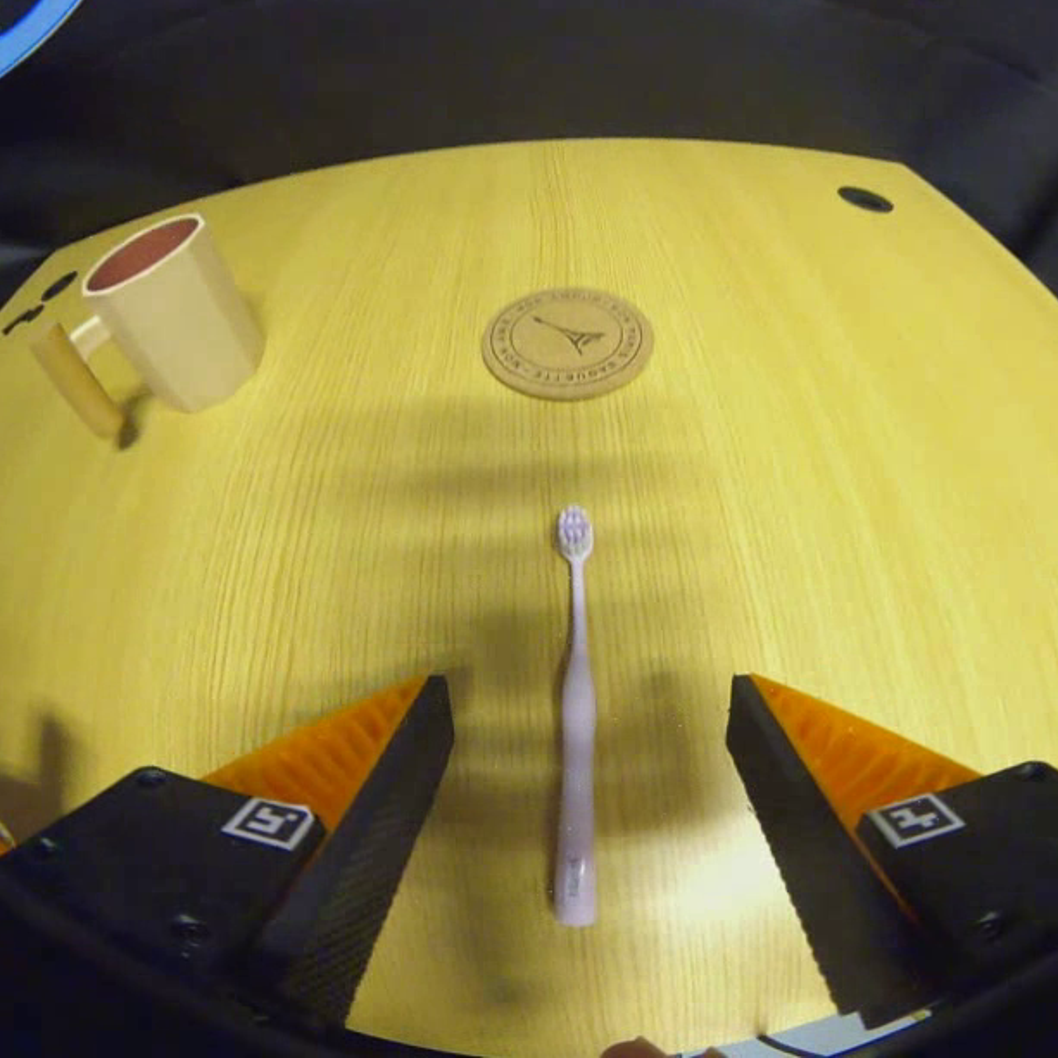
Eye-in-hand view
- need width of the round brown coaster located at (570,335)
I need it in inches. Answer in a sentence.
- Edge to edge, the round brown coaster located at (570,335) spans 3.6 in.
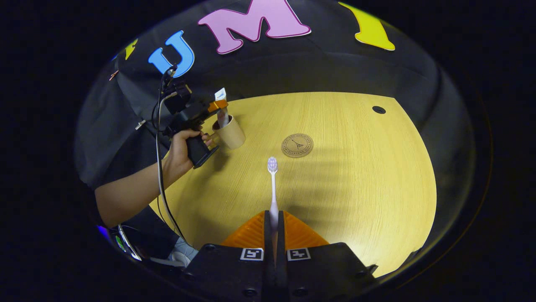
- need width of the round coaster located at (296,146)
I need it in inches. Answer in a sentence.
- Edge to edge, the round coaster located at (296,146) spans 3.6 in.
